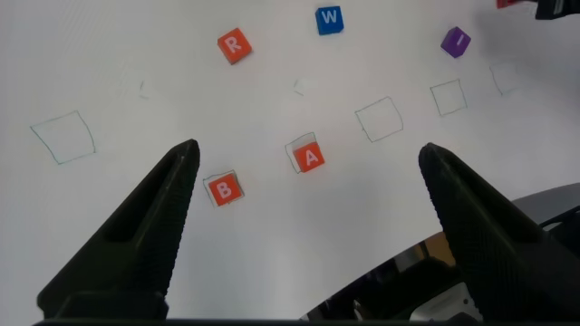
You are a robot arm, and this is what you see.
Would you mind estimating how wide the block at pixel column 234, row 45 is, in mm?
Maybe 32 mm.
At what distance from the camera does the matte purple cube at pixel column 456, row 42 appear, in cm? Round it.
The camera is 41 cm from the matte purple cube at pixel column 456, row 42.
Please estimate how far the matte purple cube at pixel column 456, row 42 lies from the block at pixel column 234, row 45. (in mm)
It's about 310 mm.
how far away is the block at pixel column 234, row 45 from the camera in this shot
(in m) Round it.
The depth is 0.34 m.
